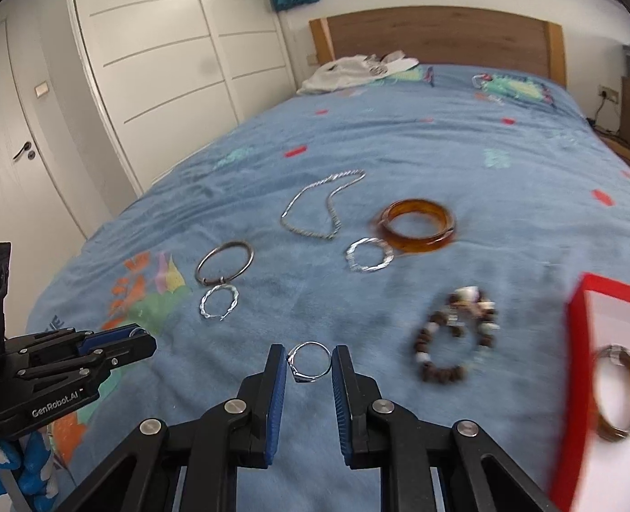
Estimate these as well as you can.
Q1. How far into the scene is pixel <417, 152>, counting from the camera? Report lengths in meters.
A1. 0.402 meters

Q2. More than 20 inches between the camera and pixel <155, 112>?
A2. yes

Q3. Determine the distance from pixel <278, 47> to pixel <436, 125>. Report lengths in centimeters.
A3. 168.1 centimeters

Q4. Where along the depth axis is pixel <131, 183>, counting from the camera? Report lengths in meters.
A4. 0.956 meters

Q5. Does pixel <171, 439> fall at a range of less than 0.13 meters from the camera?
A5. yes

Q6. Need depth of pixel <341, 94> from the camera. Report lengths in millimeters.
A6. 1019 millimeters

